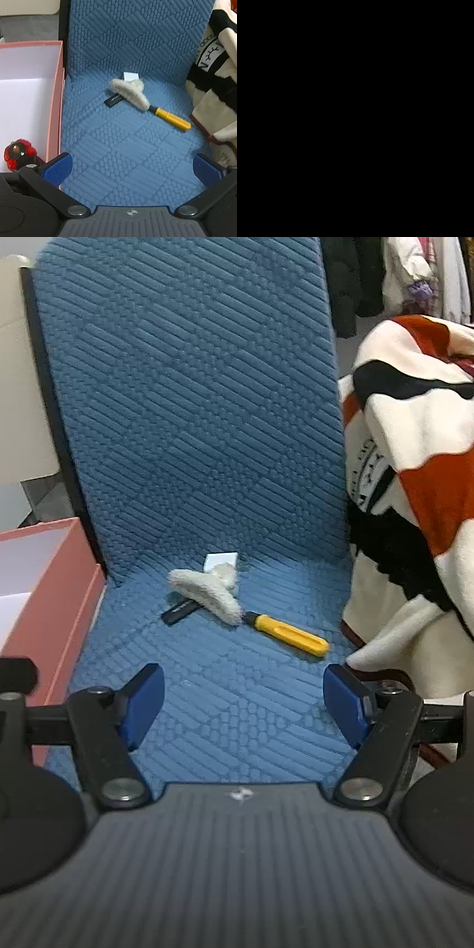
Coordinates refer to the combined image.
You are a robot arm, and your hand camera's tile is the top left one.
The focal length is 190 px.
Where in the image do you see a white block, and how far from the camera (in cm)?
[131, 76], 51.2 cm

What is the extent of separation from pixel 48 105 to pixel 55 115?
127 mm

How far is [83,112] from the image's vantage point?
43.6cm

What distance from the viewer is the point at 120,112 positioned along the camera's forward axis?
45.7 centimetres

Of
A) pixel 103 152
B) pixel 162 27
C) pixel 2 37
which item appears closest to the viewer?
pixel 103 152

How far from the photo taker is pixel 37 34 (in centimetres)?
137.7

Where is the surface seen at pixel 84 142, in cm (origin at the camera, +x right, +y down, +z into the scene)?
(-7.2, 5.1, 38.6)

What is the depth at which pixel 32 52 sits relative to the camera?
1.376ft

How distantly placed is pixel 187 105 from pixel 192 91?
54 mm

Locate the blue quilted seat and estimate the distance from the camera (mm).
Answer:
[123,144], 399 mm

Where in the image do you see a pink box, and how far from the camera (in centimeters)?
(53, 94), 30.0 centimeters

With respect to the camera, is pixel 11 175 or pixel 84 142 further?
pixel 84 142

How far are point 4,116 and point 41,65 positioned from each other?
16.5cm

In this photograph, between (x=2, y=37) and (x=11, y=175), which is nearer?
(x=11, y=175)

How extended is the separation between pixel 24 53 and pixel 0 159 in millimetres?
262

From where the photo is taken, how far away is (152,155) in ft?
1.279

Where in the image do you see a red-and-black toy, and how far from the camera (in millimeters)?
(20, 153), 256 millimeters

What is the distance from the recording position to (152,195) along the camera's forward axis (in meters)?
0.331

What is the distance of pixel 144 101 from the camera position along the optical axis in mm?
451

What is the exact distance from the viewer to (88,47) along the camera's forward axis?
450mm

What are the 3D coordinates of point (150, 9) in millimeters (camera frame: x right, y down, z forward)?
(72, -259, 389)
